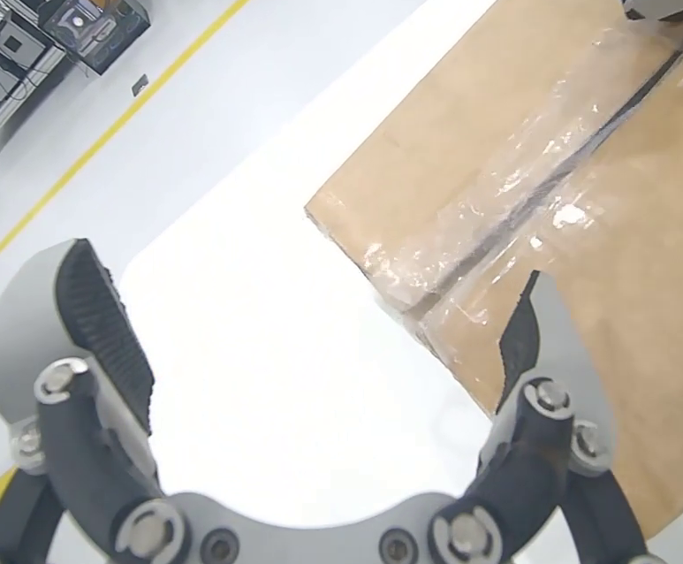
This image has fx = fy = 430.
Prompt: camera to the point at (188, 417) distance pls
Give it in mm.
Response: Around 487 mm

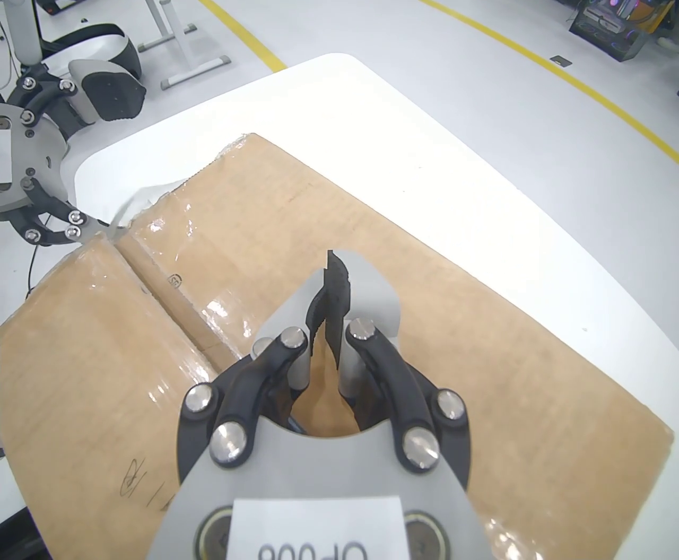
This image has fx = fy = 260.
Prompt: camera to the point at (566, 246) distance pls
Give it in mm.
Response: Around 304 mm

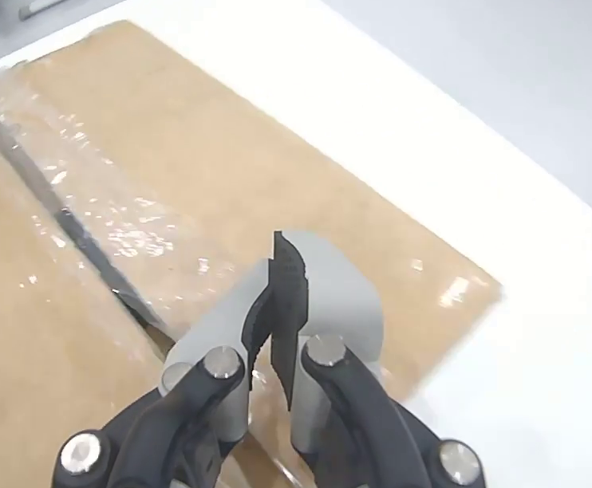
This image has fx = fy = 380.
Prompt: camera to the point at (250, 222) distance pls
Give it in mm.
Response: Around 186 mm

